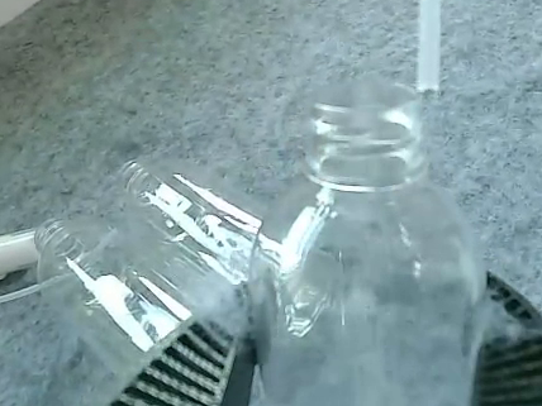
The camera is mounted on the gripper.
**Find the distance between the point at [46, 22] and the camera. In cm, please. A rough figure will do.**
Approximately 44 centimetres.

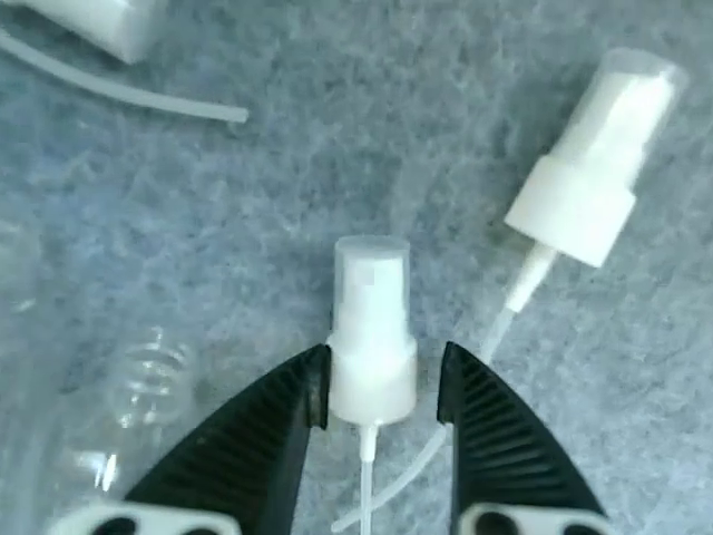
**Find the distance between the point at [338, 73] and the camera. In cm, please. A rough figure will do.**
Approximately 11 centimetres.

